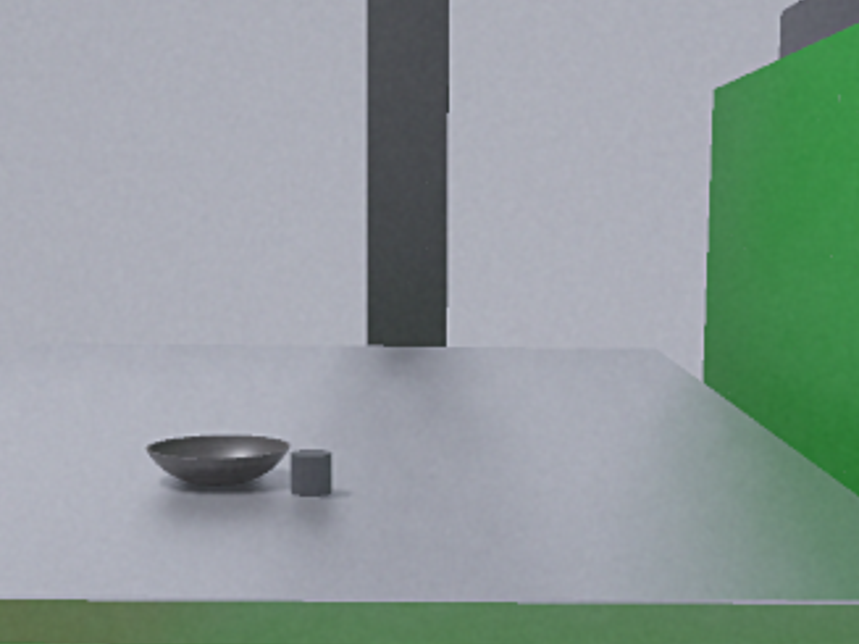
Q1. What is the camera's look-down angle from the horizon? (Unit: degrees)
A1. around 5 degrees

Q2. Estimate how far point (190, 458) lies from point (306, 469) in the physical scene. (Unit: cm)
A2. around 9.1 cm

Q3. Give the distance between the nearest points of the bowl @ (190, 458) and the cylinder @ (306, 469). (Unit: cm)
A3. around 2.1 cm

